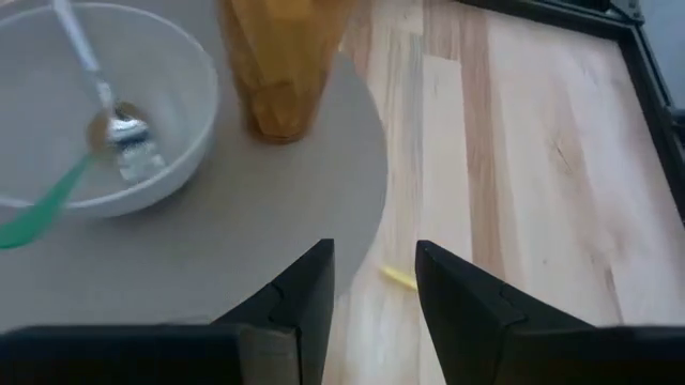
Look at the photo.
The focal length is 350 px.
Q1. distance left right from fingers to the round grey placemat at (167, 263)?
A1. Left: 13.9 centimeters.

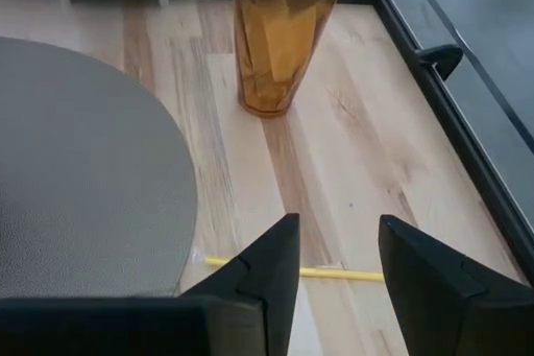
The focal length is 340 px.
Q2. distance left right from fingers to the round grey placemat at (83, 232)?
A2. Left: 19.8 centimeters.

